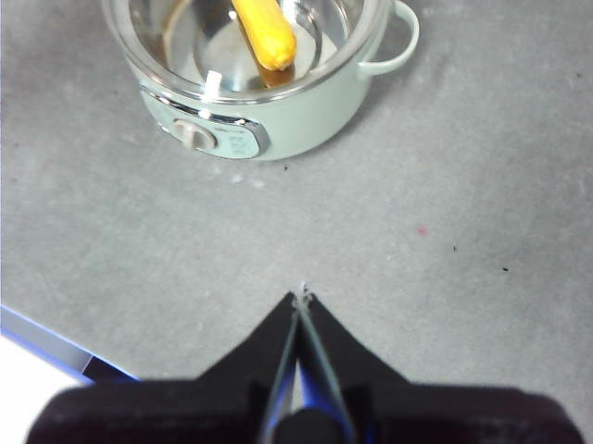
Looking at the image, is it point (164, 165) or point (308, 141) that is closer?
point (308, 141)

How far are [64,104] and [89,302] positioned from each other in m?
0.223

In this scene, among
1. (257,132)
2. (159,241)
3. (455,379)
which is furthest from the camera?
(159,241)

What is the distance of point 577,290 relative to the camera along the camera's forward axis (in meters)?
0.414

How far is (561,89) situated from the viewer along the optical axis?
1.522 ft

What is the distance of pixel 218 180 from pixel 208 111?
120 mm

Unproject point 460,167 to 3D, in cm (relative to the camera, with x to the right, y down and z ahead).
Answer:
(16.7, -5.6, 44.5)

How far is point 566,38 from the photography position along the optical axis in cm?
47.9

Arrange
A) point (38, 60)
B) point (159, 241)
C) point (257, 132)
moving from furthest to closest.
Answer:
point (38, 60) → point (159, 241) → point (257, 132)

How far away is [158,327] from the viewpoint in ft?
1.354

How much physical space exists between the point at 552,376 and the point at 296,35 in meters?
0.430

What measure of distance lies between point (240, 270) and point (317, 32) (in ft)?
0.873

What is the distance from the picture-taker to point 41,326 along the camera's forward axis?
0.415 meters

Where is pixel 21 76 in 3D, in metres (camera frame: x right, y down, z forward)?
(-0.322, -0.165, 0.477)

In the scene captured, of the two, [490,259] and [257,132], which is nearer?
[257,132]

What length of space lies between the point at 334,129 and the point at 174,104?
15.3cm

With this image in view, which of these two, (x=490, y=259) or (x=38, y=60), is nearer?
(x=490, y=259)

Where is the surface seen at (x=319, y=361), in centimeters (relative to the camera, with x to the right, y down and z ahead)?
(0.3, 3.0, 9.0)

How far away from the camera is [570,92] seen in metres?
0.463

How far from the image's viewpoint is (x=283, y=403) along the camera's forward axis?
9.6 cm

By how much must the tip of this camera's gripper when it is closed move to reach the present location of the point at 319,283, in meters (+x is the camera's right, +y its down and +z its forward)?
(0.016, 0.038, 0.287)

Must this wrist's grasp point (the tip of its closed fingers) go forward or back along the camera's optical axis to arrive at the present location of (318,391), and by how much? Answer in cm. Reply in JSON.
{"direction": "back", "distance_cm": 3.9}

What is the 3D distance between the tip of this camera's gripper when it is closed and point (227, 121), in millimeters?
243

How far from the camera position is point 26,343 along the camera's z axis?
41.7 cm

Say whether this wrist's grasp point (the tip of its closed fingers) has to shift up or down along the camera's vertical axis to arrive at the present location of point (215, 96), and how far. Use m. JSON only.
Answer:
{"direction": "up", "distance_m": 0.123}

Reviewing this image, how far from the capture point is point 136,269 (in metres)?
0.426

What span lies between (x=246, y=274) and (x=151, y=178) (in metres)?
0.146
